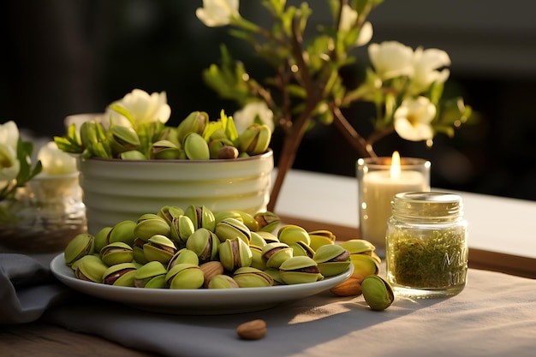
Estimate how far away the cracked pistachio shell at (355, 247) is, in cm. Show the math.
Edges: (340, 246), (374, 246)
Real size ≈ 2.1 cm
Apparent size = 374 − 340 = 34 px
Focal length ≈ 1530 px
Distance from the camera = focal length × real size / apparent size = 1530 × 2.1 / 34 = 94.5 cm
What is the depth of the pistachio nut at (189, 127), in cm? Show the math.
Edges: (177, 132), (208, 118)
Real size ≈ 2.3 cm
Apparent size = √((208 − 177)² + (132 − 118)²) = 34 px
Distance from the camera = focal length × real size / apparent size = 1530 × 2.3 / 34 = 103.5 cm
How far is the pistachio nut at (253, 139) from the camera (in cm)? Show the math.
Edges: (238, 139), (270, 139)
Real size ≈ 2.1 cm
Apparent size = 270 − 238 = 32 px
Distance from the camera = focal length × real size / apparent size = 1530 × 2.1 / 32 = 100.4 cm
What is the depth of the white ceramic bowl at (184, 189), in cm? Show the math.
Edges: (82, 197), (271, 187)
Real size ≈ 12.4 cm
Apparent size = √((271 − 82)² + (197 − 187)²) = 189 px
Distance from the camera = focal length × real size / apparent size = 1530 × 12.4 / 189 = 100.4 cm
